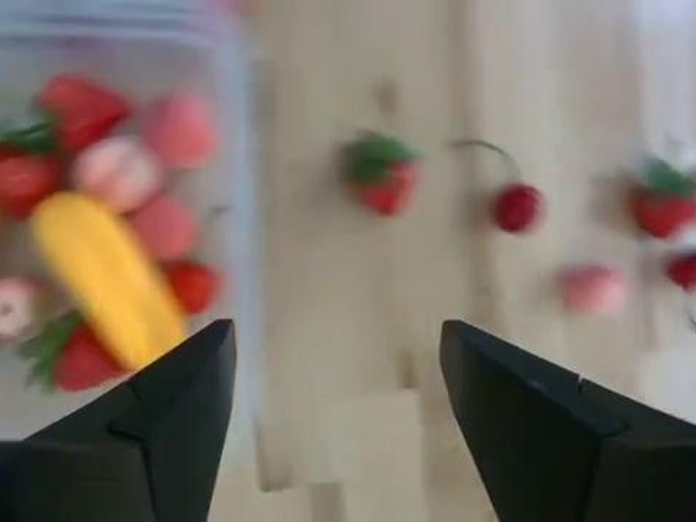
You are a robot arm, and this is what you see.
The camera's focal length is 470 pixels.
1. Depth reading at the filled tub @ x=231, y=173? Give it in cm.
23.0
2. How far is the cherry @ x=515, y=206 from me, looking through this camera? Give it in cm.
24.3
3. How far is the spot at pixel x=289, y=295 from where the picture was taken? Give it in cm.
23.9
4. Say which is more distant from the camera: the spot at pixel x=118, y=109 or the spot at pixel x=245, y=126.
spot at pixel x=245, y=126
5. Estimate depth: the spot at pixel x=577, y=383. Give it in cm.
7.8
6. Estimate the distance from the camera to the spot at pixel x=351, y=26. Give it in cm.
24.1
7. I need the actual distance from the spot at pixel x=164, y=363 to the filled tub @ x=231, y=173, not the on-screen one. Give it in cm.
16.6
